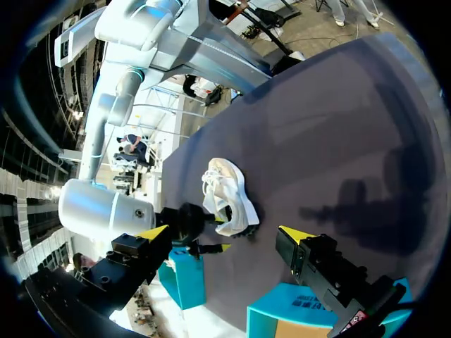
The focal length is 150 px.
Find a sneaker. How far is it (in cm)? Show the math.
Location: (223, 186)
Endpoints: (203, 203), (244, 189)
Size in pixels = sqrt((244 - 203)^2 + (203 - 189)^2) = 43 px
Physical size ≈ 12.9 cm
Depth = focal length * physical size / size in pixels = 150 * 12.9 / 43 = 45.0 cm
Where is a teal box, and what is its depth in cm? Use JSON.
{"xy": [184, 284], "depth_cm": 51.4}
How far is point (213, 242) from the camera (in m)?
0.565
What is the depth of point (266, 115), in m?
0.440
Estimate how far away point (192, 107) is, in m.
2.909
